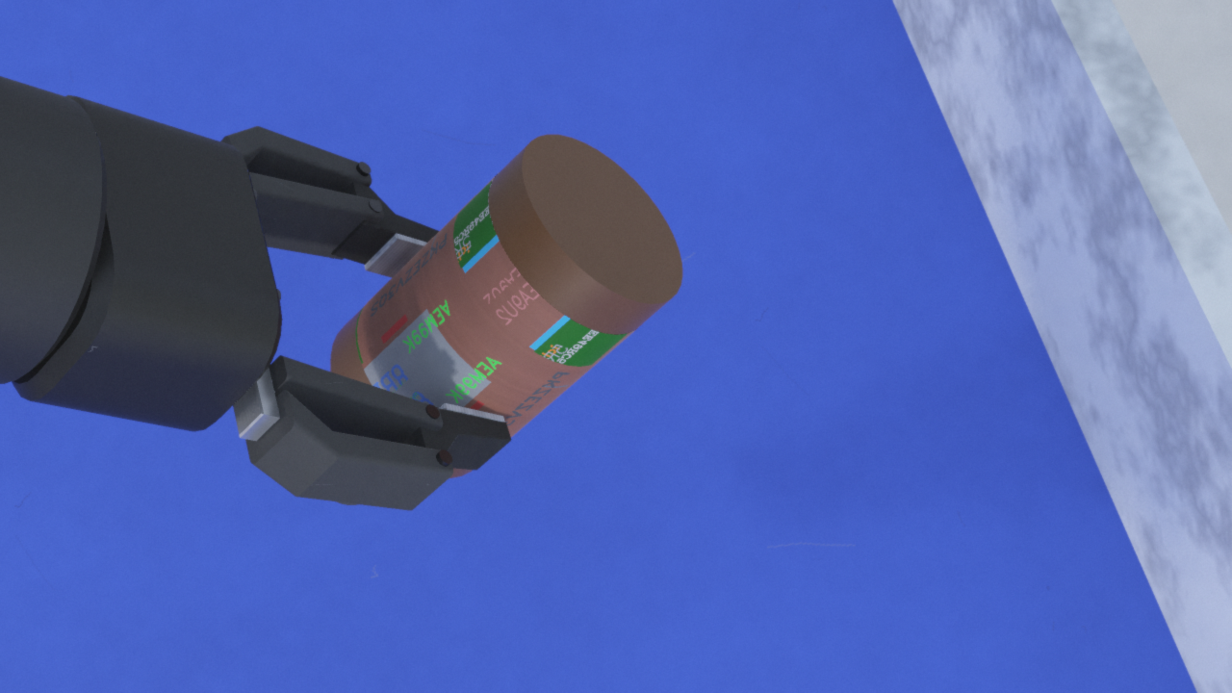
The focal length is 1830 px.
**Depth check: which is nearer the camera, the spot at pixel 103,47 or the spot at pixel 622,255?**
The spot at pixel 622,255 sits closer.

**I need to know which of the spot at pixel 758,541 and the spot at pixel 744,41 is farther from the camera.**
Looks like the spot at pixel 744,41.

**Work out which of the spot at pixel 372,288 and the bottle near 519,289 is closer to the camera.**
The bottle near 519,289 is the nearer one.

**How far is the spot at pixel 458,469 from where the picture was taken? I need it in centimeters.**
Its depth is about 55.1 centimetres.

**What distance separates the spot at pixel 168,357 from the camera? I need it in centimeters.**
44.7 centimetres from the camera.

